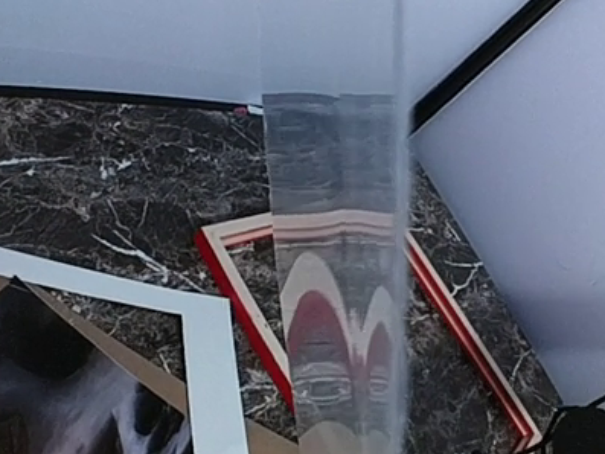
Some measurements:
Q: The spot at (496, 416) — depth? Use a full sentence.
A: Seen from the camera, the spot at (496, 416) lies at a depth of 64.2 cm.
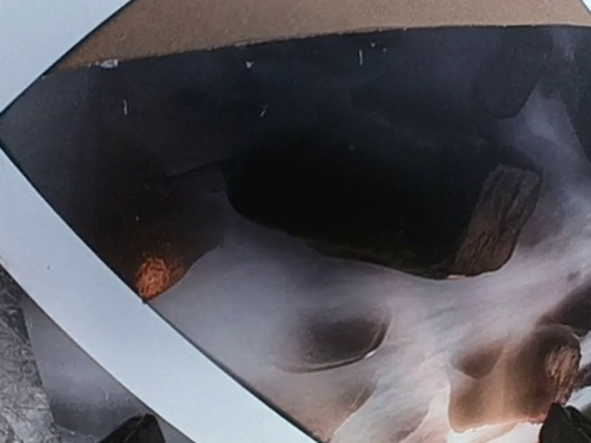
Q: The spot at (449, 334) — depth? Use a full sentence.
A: Seen from the camera, the spot at (449, 334) lies at a depth of 17.6 cm.
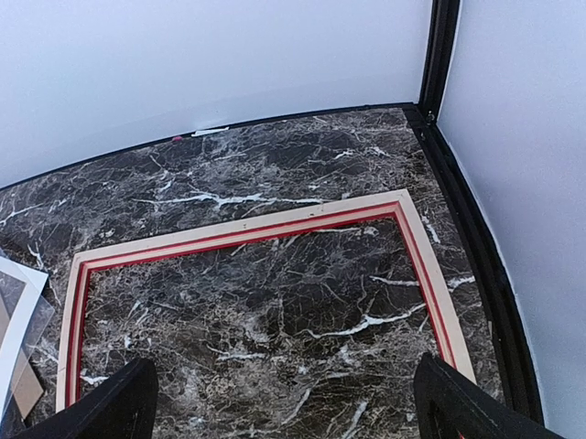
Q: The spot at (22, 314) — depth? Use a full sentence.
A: Seen from the camera, the spot at (22, 314) lies at a depth of 33.6 cm.
